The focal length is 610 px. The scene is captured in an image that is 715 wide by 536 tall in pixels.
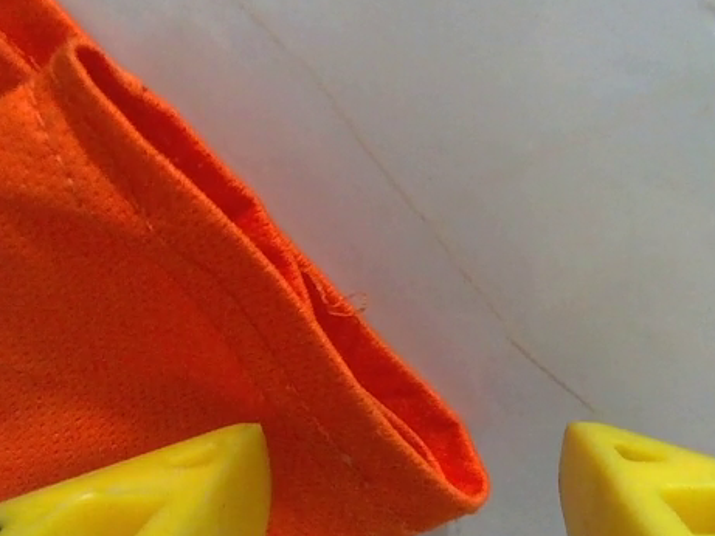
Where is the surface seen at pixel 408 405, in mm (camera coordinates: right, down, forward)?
(8, 22, 99)

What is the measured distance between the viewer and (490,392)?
10.2 centimetres

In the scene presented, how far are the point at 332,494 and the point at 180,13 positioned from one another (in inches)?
2.90

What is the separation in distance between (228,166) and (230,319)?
2.2 centimetres

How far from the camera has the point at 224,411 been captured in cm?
9.4

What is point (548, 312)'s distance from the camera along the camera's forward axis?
9.4cm

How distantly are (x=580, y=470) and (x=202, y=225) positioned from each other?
0.061 metres

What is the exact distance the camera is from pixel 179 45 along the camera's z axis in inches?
3.20

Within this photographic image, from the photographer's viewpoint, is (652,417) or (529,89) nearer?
(529,89)

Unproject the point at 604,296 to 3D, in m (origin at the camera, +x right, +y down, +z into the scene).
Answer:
(0.038, 0.004, 0.092)

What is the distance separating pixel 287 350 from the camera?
8.6 centimetres

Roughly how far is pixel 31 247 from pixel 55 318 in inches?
0.46

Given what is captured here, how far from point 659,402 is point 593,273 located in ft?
0.091

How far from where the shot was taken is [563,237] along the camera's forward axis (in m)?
0.088

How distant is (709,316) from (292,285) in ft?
0.211

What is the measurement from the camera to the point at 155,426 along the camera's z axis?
95 millimetres

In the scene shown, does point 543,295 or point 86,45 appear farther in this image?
point 543,295

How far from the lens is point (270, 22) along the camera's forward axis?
7.9 centimetres

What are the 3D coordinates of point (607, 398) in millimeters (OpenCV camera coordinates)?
(42, 22, 100)

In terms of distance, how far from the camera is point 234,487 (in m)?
0.082
